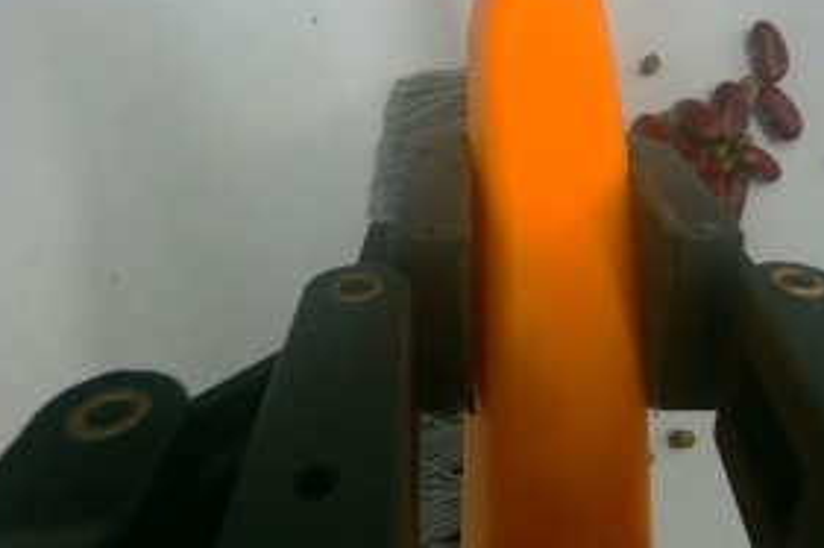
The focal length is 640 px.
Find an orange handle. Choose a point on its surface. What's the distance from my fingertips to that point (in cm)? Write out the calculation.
Where the fingertips would meet: pixel (542, 233), depth ≈ 11.2 cm
Orange handle: pixel (555, 473), depth ≈ 7.8 cm
Forward = object depth - fingertip depth = 7.8 - 11.2 = -3.4 cm
Right of the fingertips ≈ -0.1 cm
Down from the fingertips ≈ 2.8 cm
Straight-line distance = sqrt(forward^2 + right^2 + down^2) = sqrt((-3.4)^2 + (-0.1)^2 + 2.8^2) = 4.4 cm
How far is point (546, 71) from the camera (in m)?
0.084
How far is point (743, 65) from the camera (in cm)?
16.9
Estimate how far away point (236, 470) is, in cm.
6.3
